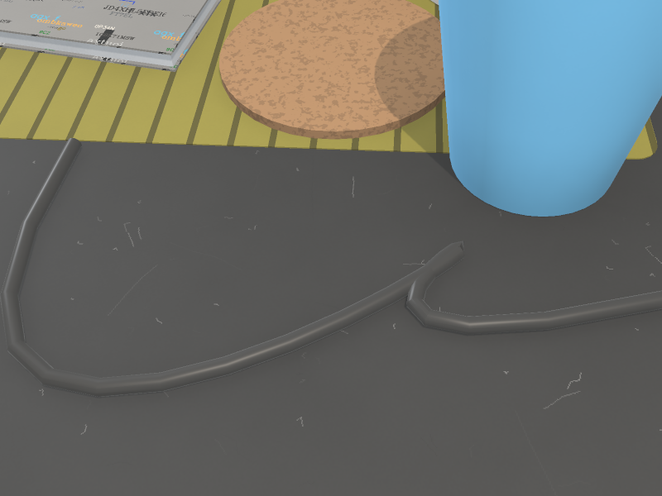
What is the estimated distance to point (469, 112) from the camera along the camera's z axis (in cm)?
24.7

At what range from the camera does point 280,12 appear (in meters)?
0.35

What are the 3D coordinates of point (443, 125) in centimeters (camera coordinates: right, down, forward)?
(4.4, -4.8, 30.2)

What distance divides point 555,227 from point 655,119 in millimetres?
74

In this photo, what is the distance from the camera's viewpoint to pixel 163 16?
34.1 centimetres

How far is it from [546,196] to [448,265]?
0.04m

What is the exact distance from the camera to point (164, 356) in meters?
0.24

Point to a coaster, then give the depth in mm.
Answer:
(335, 66), 322 mm

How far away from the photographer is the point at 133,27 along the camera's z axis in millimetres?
336

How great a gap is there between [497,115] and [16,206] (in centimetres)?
17.3

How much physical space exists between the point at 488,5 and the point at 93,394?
6.15 inches

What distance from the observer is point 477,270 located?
0.836 ft

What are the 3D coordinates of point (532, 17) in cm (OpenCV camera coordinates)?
(5.3, -6.0, 20.2)

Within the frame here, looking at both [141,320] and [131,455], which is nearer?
[131,455]

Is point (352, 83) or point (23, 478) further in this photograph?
point (352, 83)

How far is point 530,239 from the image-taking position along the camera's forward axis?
0.863 feet

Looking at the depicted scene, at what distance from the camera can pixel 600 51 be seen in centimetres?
20.5

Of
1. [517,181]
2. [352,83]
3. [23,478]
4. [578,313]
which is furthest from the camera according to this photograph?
[352,83]
